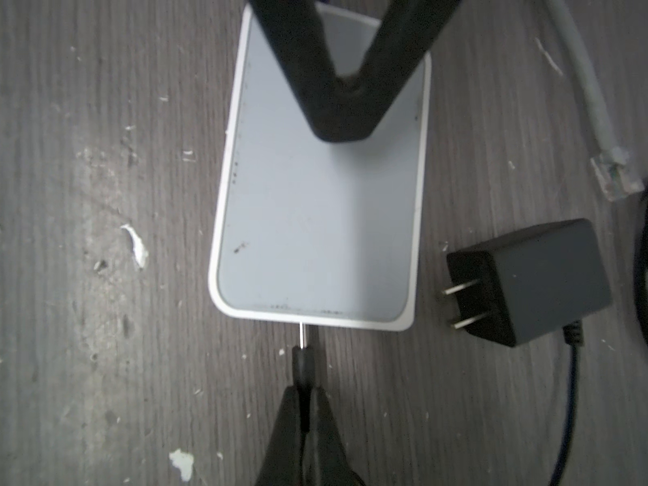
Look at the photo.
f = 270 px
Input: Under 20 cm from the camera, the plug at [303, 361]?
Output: Yes.
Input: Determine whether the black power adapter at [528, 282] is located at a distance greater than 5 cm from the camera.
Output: Yes.
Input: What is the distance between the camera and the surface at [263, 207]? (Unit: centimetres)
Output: It's about 10.3 cm away.
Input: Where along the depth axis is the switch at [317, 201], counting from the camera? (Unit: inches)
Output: The depth is 4.2 in.
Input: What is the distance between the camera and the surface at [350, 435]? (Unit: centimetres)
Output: I'd say 11.1 cm.
